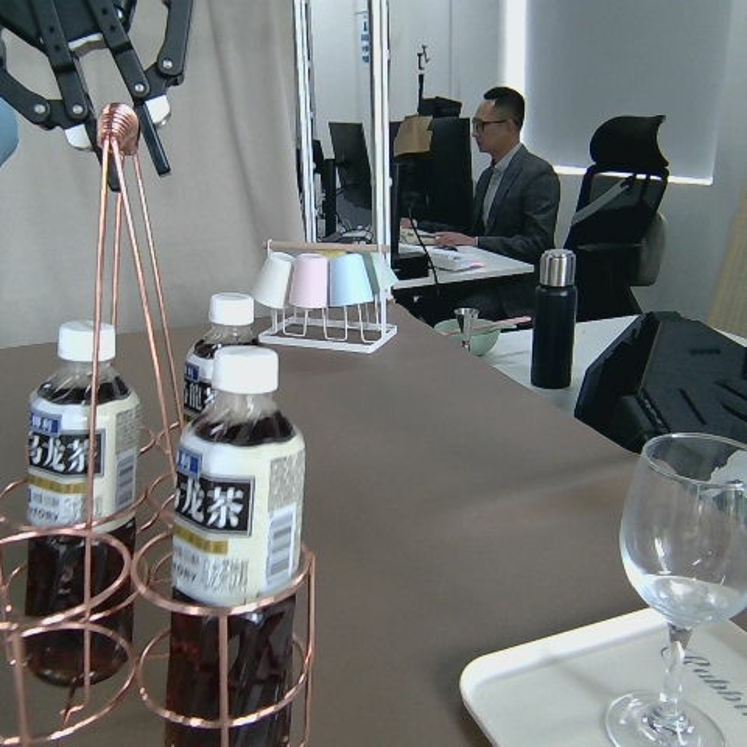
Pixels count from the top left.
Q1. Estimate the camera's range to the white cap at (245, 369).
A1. about 31 centimeters

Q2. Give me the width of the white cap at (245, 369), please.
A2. about 3 centimeters

